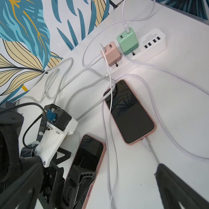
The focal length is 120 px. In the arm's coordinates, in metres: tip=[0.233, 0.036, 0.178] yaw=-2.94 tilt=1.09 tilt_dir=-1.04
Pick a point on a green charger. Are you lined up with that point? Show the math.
Green charger: at (127, 42)
Where the gripper would land if it went straight down: (146, 174)
Gap right in the image ≈ 0.021 m (measured parallel to the ground, though from here the point appears left of the landing spot)
Gap up in the image ≈ 0.259 m
Image right, in the arm's axes = (cos(yaw), sin(yaw)) = (cos(-2.94), sin(-2.94)) = (-0.980, -0.200)
Image up, in the arm's axes = (-sin(yaw), cos(yaw)) = (0.200, -0.980)
Move = gap right × image right + gap up × image up = 0.021 × (-0.980, -0.200) + 0.259 × (0.200, -0.980) = (0.031, -0.258) m
Target = tip + move = (0.233, 0.036) + (0.031, -0.258) = (0.264, -0.222) m
Length of the move = √(0.031² + (-0.258)²) = 0.260 m
Lined up (within 0.02 m)? 0.260 ≥ 0.02, so no
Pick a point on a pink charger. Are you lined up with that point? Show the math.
Pink charger: at (111, 54)
Where the gripper would land if it went straight down: (146, 174)
Gap right in the image ≈ -0.023 m
Gap up in the image ≈ 0.245 m
Image right, in the arm's axes = (cos(yaw), sin(yaw)) = (cos(-2.94), sin(-2.94)) = (-0.980, -0.200)
Image up, in the arm's axes = (-sin(yaw), cos(yaw)) = (0.200, -0.980)
Move = gap right × image right + gap up × image up = -0.023 × (-0.980, -0.200) + 0.245 × (0.200, -0.980) = (0.072, -0.235) m
Target = tip + move = (0.233, 0.036) + (0.072, -0.235) = (0.305, -0.199) m
Length of the move = √(0.072² + (-0.235)²) = 0.246 m
Lined up (within 0.02 m)? 0.246 ≥ 0.02, so no
